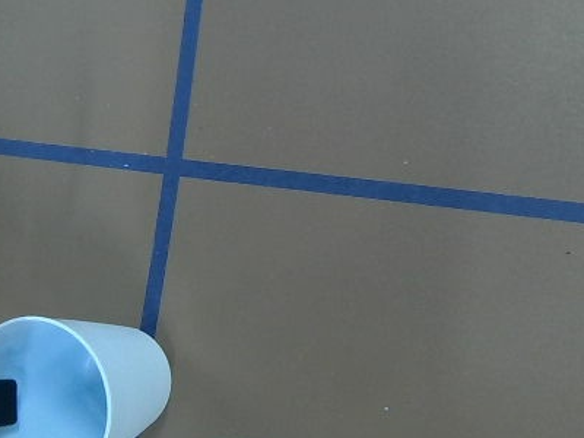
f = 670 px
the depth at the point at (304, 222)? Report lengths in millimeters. 369 millimeters
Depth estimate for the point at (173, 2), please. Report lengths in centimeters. 39.9 centimeters
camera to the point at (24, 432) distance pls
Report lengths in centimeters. 31.2 centimeters
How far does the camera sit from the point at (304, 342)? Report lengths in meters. 0.361 meters
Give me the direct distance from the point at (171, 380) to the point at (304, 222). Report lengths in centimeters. 11.6 centimeters
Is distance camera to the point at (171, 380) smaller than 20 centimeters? nope
